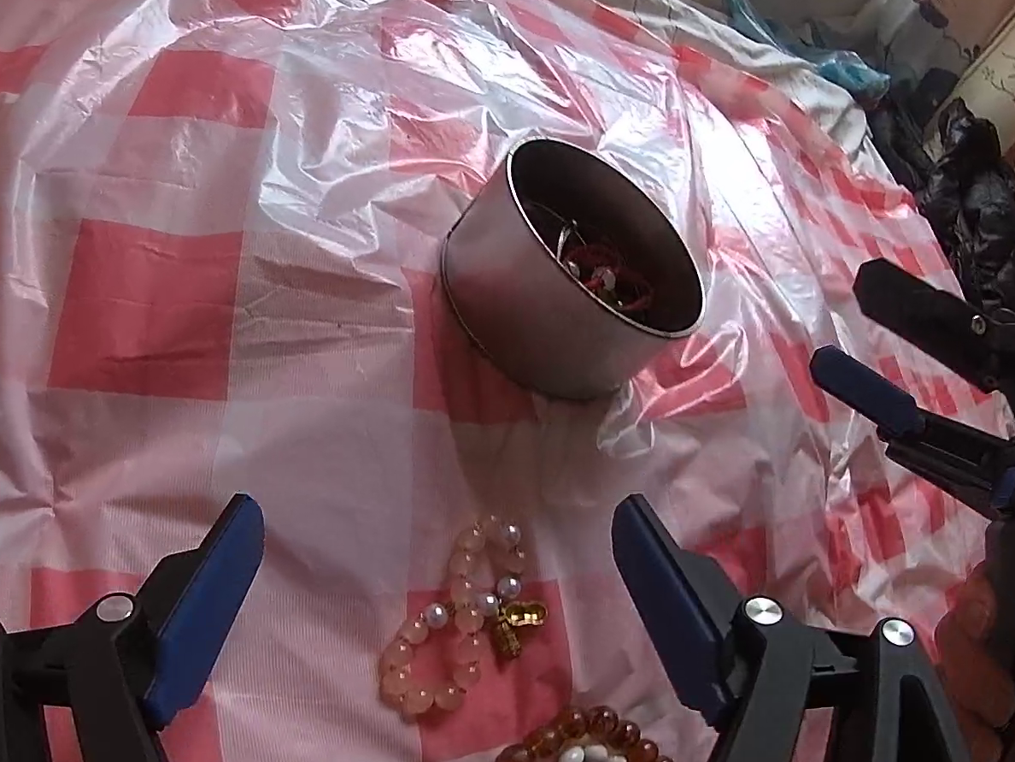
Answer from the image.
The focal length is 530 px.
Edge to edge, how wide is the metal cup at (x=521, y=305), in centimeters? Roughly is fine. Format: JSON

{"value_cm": 8}

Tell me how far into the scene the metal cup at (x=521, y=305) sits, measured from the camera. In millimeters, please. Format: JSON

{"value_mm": 171}

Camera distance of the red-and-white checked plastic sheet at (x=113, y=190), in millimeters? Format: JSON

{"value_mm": 146}

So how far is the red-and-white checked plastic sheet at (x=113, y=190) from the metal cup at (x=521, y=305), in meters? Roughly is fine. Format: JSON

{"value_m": 0.14}

